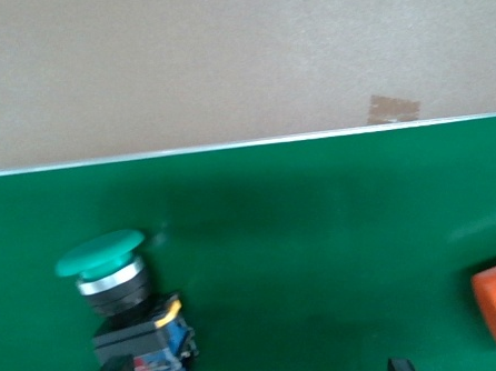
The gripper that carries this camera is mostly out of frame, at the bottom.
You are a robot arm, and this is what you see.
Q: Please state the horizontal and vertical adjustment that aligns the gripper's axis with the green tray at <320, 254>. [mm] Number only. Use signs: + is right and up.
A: 24, 35
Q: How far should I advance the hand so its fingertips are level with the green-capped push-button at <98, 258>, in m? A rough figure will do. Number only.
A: 0.03
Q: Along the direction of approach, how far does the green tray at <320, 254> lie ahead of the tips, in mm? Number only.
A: 44
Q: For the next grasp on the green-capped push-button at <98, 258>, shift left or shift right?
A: left
